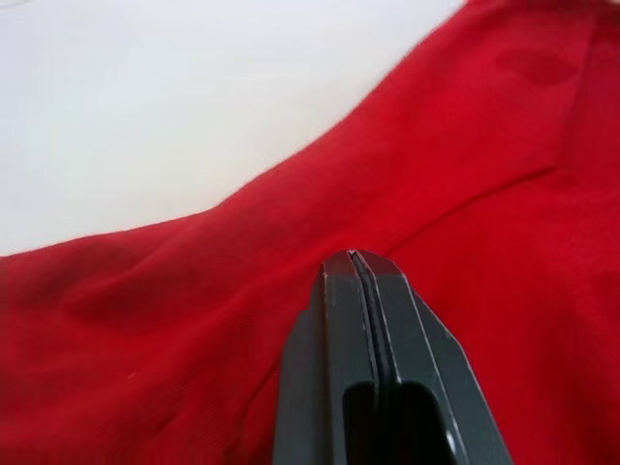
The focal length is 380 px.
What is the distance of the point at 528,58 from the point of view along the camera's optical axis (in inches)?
6.30

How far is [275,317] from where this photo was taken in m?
0.091

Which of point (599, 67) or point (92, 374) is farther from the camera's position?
point (599, 67)

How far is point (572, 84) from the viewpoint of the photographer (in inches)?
5.88

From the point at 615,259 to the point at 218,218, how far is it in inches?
4.14

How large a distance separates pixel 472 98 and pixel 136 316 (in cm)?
13.5

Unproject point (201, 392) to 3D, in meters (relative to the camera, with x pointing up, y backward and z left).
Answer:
(-0.033, -0.078, 0.023)

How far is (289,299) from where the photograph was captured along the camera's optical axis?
9.5cm

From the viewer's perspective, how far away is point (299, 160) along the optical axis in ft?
0.387

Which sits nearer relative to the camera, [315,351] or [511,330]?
[315,351]

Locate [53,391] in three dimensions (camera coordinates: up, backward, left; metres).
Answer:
(-0.035, -0.081, 0.056)

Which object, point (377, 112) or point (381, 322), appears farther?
point (377, 112)

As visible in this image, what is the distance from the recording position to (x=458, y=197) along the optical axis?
11.3 centimetres

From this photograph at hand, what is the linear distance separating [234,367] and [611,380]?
7.8cm

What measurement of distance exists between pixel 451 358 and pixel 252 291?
0.051 metres

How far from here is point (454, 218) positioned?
110mm

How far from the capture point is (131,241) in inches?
4.03

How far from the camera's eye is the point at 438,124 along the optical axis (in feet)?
0.435

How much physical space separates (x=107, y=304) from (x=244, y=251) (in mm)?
37

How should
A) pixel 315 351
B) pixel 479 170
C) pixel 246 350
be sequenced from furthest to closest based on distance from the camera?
1. pixel 479 170
2. pixel 246 350
3. pixel 315 351

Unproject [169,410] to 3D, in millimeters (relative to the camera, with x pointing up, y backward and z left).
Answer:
(-36, -75, 28)

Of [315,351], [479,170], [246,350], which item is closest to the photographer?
[315,351]

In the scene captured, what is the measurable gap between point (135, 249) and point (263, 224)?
0.035m
